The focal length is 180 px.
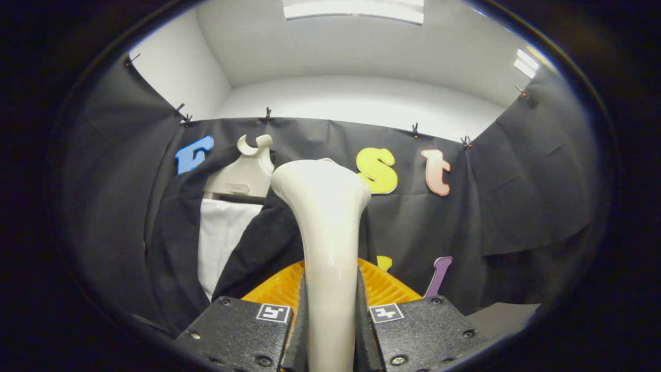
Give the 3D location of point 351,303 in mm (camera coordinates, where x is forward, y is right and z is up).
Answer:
(88, 12, -85)

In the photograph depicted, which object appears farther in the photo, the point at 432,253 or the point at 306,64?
the point at 306,64

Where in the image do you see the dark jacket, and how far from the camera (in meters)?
(263, 241), 0.186 meters

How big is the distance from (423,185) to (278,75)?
1.95 m

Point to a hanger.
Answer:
[247,174]

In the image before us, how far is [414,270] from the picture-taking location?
1.955ft

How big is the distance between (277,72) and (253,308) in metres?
2.19

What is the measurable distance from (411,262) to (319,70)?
6.786 ft

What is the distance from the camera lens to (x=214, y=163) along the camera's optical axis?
0.860 feet

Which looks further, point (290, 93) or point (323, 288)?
point (290, 93)

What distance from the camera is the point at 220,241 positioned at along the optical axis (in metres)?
0.20

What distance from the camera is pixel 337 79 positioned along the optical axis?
4.968 feet

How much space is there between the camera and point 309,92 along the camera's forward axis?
147.1 cm

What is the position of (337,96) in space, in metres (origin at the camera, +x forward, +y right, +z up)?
(1.403, 0.056, 0.915)

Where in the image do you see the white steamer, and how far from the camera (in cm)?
[324,218], 12.0 cm

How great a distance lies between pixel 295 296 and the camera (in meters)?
0.08

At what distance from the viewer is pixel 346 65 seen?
144.2 centimetres

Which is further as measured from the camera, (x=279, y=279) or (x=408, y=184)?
(x=408, y=184)

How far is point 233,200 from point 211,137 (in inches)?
30.21

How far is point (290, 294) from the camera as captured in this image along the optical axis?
0.09m
